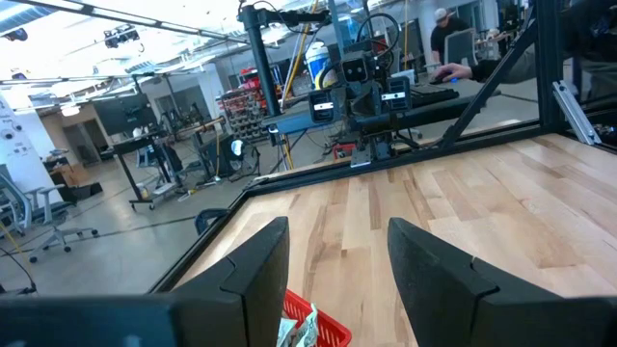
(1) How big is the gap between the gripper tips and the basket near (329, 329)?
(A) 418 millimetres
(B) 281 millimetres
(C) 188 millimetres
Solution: C
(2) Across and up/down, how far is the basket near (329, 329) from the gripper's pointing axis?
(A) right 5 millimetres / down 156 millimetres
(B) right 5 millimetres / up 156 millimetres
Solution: A
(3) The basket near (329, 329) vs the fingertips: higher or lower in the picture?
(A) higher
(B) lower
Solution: B
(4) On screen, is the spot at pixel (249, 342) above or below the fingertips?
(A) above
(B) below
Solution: B
